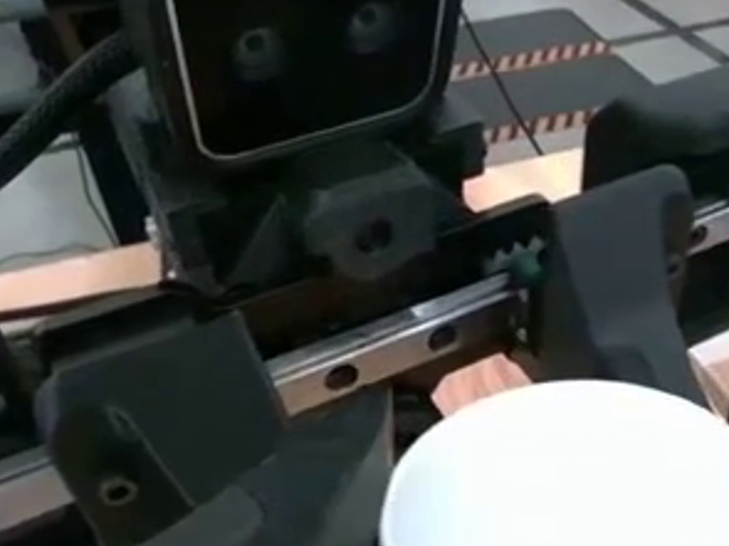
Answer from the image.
| depth at the cap at [579, 515] | 7.7 cm |
| estimated depth of the spot at [243, 512] | 7.0 cm |
| point-to-point distance the cap at [579, 515]–the spot at [243, 512] | 3.3 cm |
